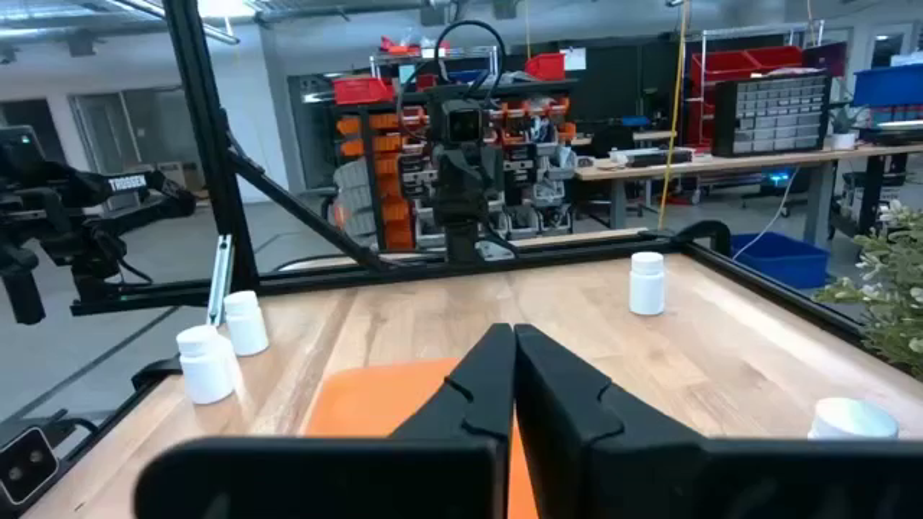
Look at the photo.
If the two vertical halves of the frame changed places, would the plant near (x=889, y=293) be found to the right of the centre line? -> No.
If the gripper sweeps from the far right of the camera view to the far left, does it pass the plant after or before passing its current position? -> Before.
